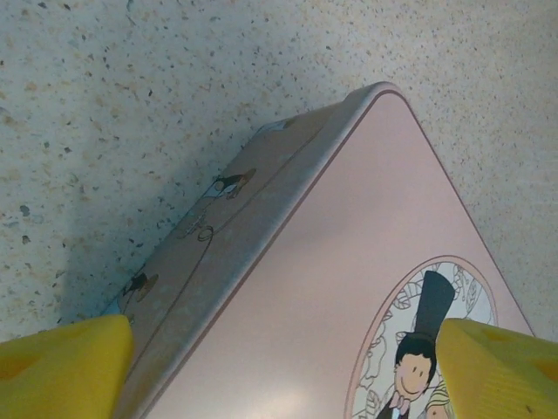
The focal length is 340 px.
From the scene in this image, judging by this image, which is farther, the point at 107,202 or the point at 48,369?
the point at 107,202

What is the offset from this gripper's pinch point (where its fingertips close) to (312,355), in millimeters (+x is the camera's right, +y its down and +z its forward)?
(10, 14, 19)

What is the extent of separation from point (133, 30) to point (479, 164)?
333 millimetres

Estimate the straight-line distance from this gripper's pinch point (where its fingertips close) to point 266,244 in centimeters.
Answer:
2.6

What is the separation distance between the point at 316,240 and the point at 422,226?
59 millimetres

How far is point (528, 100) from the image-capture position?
0.406m

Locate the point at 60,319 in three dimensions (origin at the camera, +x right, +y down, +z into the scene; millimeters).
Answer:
(-94, 48, 145)

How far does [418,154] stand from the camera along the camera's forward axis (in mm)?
143

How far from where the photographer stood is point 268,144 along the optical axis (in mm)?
165

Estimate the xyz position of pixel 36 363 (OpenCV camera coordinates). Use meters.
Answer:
(-0.048, 0.031, 0.067)

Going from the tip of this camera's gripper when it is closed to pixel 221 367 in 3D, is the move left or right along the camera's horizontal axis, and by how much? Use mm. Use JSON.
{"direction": "left", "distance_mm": 17}

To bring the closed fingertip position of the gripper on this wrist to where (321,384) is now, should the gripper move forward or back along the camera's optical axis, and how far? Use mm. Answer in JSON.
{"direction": "forward", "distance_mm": 22}

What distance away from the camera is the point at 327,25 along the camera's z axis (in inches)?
8.79

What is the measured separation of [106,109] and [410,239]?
5.69 inches

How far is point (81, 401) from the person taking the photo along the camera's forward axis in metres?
0.072

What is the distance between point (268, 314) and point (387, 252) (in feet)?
0.185

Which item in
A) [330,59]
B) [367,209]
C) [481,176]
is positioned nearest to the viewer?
[367,209]

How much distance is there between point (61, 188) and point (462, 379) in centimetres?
15.9

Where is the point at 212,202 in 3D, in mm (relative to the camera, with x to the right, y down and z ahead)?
(-31, -3, 160)

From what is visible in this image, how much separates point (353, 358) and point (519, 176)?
38.7 centimetres

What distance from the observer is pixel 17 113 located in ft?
0.440

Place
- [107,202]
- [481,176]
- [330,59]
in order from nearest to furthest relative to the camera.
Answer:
[107,202]
[330,59]
[481,176]

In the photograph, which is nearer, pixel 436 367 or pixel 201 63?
pixel 436 367

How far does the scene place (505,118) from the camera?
0.372 m

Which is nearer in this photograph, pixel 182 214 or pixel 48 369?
pixel 48 369

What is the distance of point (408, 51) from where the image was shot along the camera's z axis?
0.272 meters

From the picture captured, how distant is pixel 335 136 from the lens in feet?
0.396
